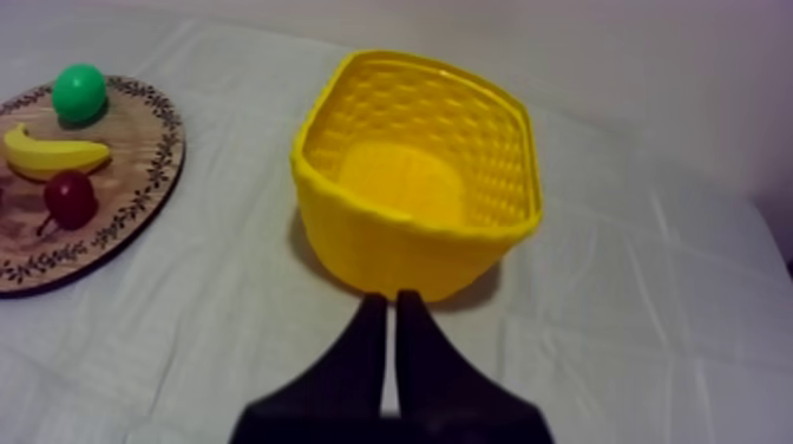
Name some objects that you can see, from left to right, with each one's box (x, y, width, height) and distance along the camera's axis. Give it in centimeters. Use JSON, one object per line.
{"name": "round wooden board", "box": [0, 77, 185, 221], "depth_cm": 40.0}
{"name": "yellow toy banana", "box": [4, 123, 106, 58], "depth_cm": 31.3}
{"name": "red toy cherry", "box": [39, 170, 59, 65], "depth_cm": 29.6}
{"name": "green ball", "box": [52, 64, 54, 59], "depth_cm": 36.4}
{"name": "yellow plastic basket", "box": [291, 51, 251, 250], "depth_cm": 46.0}

